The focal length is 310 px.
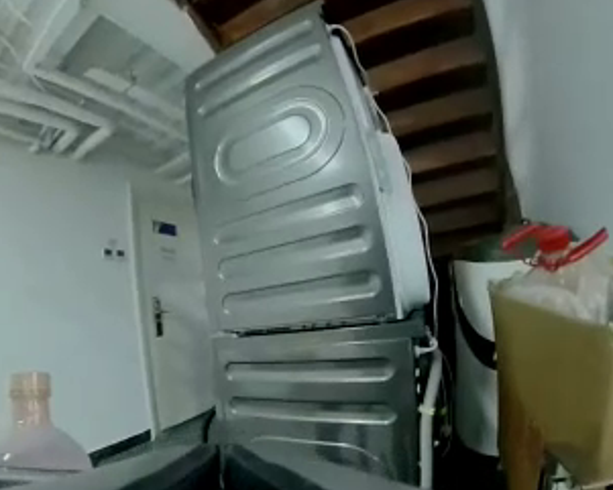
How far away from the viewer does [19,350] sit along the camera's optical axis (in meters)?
1.21

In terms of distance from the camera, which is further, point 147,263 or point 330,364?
point 147,263

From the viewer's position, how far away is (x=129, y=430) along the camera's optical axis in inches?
67.34

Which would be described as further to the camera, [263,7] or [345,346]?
[263,7]

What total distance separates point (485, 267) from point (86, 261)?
7.424 ft

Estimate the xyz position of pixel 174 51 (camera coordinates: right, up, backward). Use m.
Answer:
(-0.657, 1.090, -1.470)

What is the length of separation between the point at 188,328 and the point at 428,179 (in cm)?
218.4

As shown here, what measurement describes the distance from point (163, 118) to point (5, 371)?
6.390 ft

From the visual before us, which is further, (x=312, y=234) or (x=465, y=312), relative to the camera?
(x=465, y=312)

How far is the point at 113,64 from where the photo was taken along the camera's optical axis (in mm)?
1573

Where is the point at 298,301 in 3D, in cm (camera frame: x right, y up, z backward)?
(-1.6, -12.6, -68.1)

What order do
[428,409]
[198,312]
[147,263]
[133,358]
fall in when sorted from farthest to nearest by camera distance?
[198,312]
[147,263]
[133,358]
[428,409]

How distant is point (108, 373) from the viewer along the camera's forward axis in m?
1.70

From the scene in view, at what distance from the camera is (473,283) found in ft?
3.82

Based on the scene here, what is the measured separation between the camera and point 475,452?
3.366 ft

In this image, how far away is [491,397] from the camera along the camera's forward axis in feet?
3.31

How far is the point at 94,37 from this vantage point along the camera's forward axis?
1348 millimetres

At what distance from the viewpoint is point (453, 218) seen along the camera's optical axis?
2.18 m

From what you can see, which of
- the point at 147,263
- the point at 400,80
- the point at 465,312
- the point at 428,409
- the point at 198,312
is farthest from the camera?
the point at 198,312

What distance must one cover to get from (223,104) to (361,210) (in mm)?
495

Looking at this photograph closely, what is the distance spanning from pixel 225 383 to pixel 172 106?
1.83 meters

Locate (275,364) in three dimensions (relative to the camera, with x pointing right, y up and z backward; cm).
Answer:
(-6.3, -27.8, -67.9)

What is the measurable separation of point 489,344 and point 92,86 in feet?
7.60
